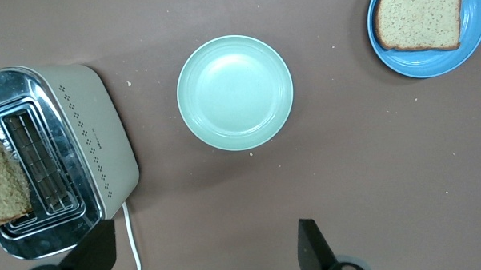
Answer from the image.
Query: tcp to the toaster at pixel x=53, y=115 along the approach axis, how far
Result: Around 8.7 in to go.
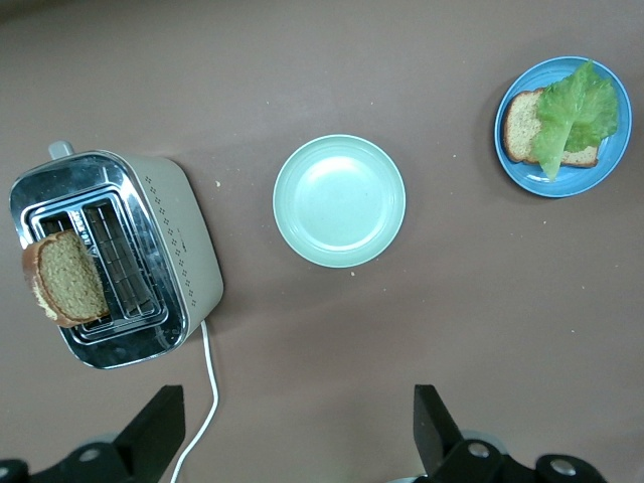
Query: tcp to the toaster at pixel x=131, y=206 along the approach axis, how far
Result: Around 10.7 in to go.
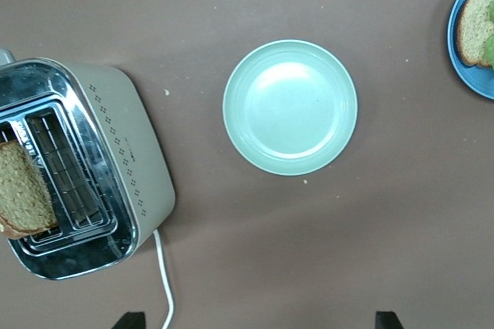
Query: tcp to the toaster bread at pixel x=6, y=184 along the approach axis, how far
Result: Around 9.8 in to go.
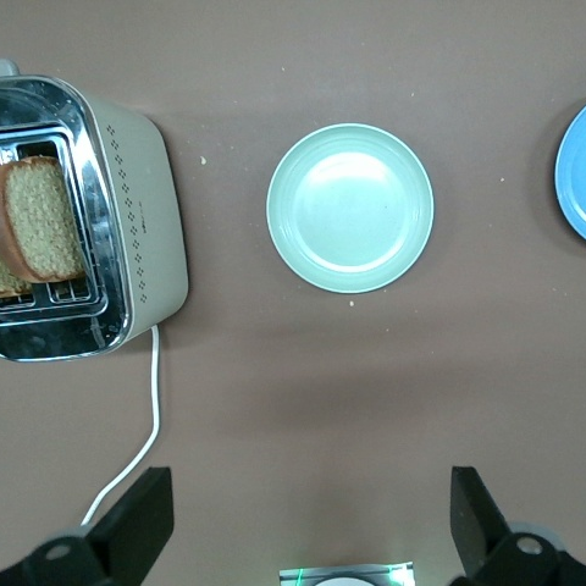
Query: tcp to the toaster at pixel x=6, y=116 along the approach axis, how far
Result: Around 9.7 in to go.
